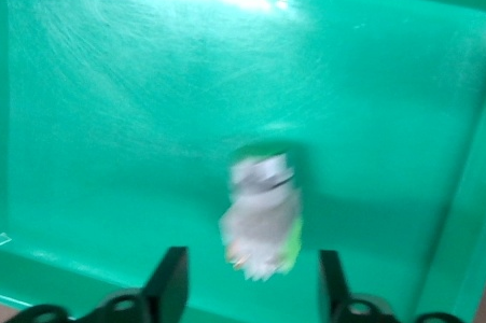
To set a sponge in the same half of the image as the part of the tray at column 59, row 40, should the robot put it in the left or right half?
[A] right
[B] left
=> B
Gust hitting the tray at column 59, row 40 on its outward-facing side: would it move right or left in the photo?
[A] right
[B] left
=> A
